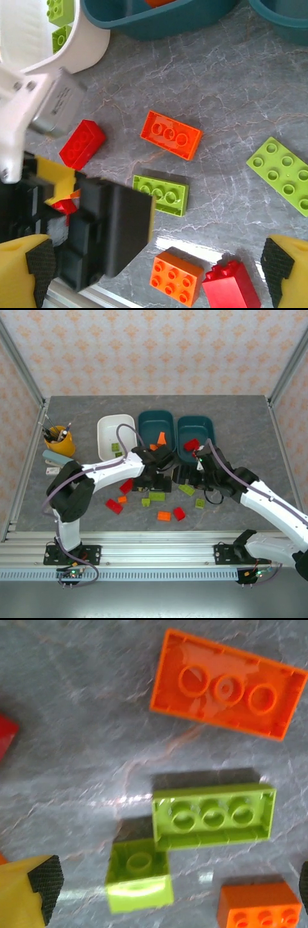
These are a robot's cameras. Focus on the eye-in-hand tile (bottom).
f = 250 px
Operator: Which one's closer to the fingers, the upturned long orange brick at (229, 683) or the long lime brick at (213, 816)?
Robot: the long lime brick
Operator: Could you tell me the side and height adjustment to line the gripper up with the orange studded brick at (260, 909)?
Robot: right by 5 centimetres / down by 7 centimetres
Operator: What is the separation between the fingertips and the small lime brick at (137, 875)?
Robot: 4 centimetres
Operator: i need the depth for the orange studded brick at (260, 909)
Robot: 16 centimetres
